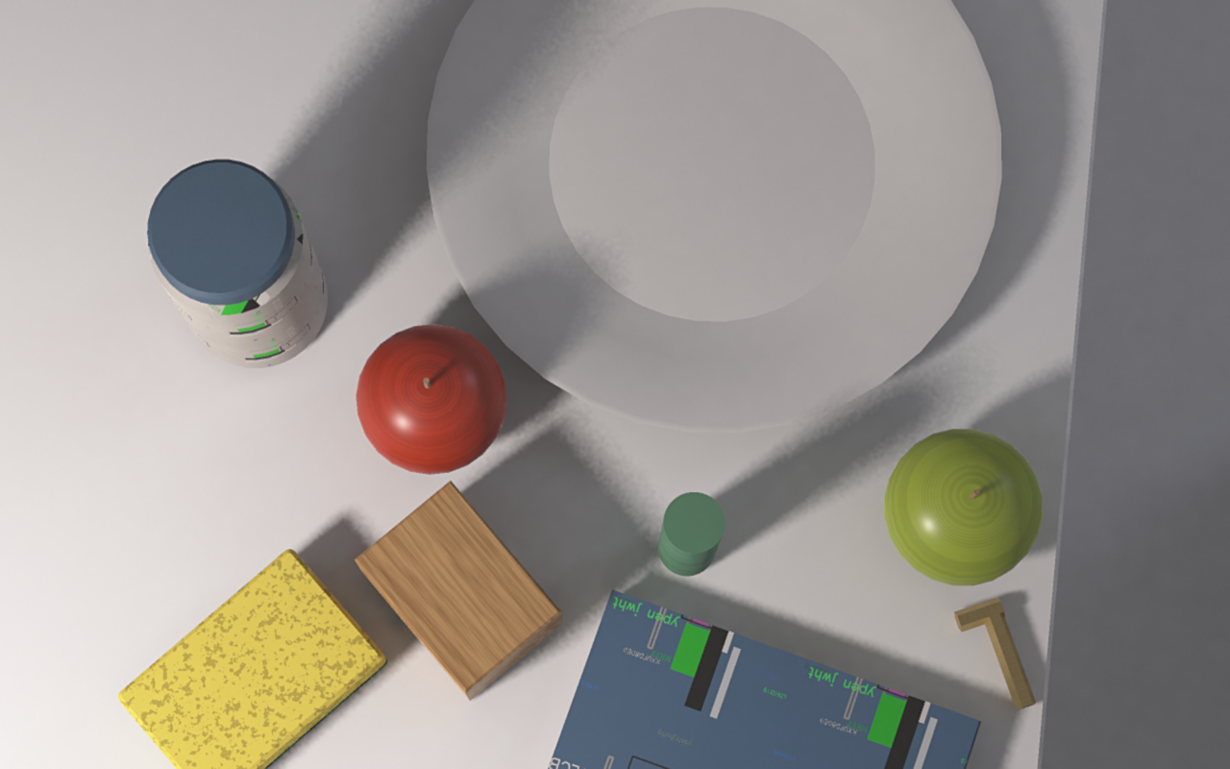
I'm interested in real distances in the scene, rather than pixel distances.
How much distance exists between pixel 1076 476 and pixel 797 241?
0.932 metres

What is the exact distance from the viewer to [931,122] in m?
1.189

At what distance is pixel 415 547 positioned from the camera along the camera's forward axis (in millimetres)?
1116

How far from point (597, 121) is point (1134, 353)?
98.7cm

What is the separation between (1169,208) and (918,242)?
984 mm

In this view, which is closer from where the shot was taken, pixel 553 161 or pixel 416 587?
pixel 416 587

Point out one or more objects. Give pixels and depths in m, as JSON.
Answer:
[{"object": "sponge", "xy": [254, 673], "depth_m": 1.122}, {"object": "jar", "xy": [237, 262], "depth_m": 1.050}]

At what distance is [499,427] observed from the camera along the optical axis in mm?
1138

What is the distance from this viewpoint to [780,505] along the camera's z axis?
3.828 feet

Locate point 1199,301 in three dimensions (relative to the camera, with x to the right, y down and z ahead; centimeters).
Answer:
(46.7, -6.6, 209.3)

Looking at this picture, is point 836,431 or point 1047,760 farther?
point 1047,760

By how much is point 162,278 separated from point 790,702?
0.323m

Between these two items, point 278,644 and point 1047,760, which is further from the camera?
point 1047,760

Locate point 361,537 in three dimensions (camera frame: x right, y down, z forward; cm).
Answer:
(-11.2, 6.8, 116.2)

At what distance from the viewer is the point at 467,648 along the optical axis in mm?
1108

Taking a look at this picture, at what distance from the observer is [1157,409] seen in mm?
2075

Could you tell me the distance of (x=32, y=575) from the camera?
1.157m

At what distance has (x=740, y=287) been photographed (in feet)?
3.878
